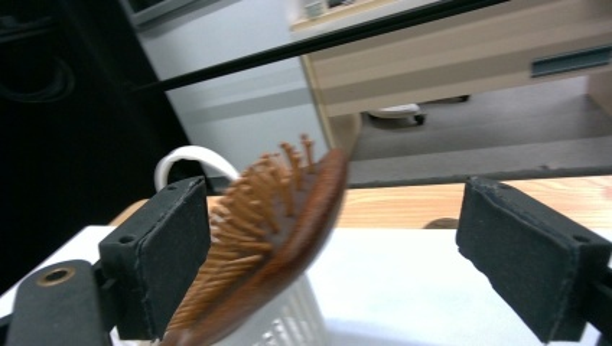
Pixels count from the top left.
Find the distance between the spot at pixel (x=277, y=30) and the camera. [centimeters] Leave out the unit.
123.2
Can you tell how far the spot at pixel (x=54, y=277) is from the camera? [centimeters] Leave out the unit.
6.1
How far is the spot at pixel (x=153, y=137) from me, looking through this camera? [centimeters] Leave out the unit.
141.7
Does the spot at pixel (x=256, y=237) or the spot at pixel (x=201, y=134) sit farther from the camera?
spot at pixel (x=201, y=134)
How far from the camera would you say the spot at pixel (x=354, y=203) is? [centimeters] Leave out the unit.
39.4
